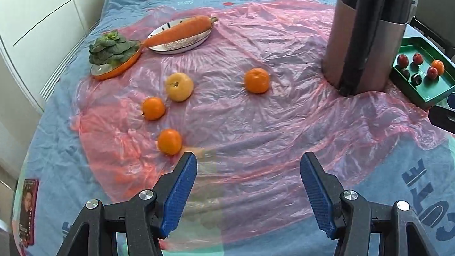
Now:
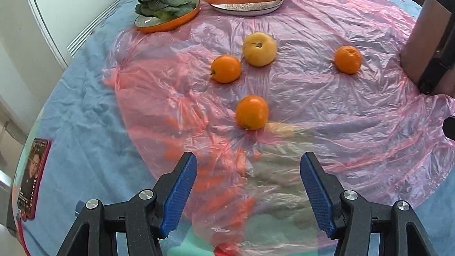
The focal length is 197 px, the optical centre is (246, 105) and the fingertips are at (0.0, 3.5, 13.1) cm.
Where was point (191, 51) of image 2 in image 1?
[129, 95]
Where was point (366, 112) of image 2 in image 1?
[269, 128]
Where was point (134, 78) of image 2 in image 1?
[91, 123]
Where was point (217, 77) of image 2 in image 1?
[147, 116]
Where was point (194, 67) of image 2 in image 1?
[131, 109]
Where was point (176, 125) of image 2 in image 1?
[119, 158]
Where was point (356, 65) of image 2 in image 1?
[263, 85]
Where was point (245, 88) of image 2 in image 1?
[167, 122]
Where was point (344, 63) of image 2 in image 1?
[251, 85]
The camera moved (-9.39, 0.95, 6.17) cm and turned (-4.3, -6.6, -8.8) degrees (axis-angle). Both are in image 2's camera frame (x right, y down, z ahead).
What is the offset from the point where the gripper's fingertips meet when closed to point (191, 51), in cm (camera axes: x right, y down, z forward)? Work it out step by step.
In image 1: (129, 95)
Lens distortion: too large to triangulate
Depth ≈ 29.9 cm
Right of the camera ≈ -8.9 cm
Down from the camera ≈ -8.6 cm
Offset = (right, down, depth) - fingertips = (-8.9, -8.6, 29.9) - (0.0, 3.5, 13.1) = (-8.9, -12.1, 16.8) cm
Between the fingers? no
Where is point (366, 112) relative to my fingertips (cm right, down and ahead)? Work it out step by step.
In image 1: (269, 128)
Lens distortion: too large to triangulate
Depth ≈ 22.3 cm
Right of the camera ≈ 15.5 cm
Down from the camera ≈ 1.0 cm
Offset = (right, down, depth) - fingertips = (15.5, 1.0, 22.3) - (0.0, 3.5, 13.1) = (15.5, -2.5, 9.2) cm
Between the fingers? no
